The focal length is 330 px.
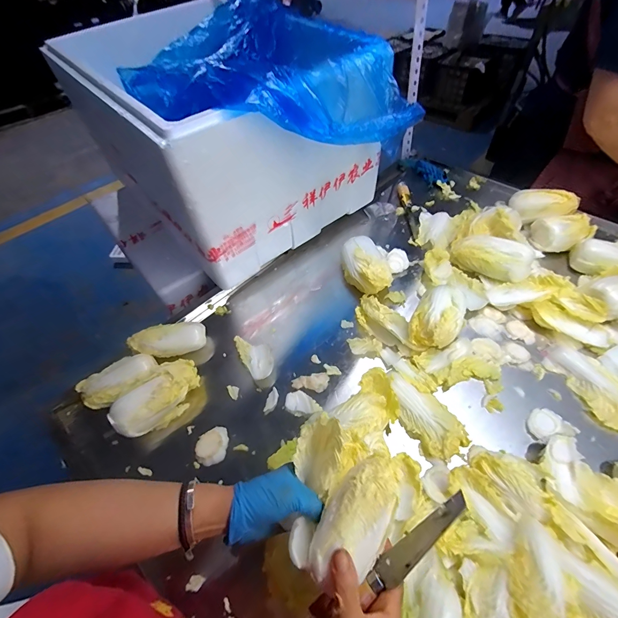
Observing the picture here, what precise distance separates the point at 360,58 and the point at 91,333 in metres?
1.633

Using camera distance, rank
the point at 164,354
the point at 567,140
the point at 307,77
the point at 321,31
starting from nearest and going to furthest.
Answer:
the point at 307,77 → the point at 164,354 → the point at 321,31 → the point at 567,140

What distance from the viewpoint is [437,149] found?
7.436 feet

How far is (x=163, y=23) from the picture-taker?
798 millimetres

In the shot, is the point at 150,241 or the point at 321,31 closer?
the point at 321,31

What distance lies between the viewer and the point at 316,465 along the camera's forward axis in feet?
1.156

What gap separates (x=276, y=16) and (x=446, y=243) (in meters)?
0.600

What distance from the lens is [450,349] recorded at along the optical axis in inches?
22.59

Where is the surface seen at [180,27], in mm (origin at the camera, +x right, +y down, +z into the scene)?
(-320, -703, 828)

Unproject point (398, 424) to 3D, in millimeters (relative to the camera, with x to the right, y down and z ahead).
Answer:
(144, 187, 535)

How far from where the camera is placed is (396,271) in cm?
69.0

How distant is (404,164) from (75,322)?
160.2cm

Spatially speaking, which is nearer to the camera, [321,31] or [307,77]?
[307,77]

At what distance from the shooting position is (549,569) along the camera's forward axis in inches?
13.84

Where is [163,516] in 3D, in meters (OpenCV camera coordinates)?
(-0.137, 0.196, 0.313)

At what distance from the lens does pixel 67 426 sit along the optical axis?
1.704 feet

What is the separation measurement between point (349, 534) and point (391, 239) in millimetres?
603

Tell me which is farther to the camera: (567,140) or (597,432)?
(567,140)

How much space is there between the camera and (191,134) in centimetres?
42.7

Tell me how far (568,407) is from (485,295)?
22.5 cm

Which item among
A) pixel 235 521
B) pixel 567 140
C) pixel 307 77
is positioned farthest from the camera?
pixel 567 140

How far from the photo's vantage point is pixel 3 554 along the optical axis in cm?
23.4

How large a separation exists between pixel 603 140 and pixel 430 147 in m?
1.809
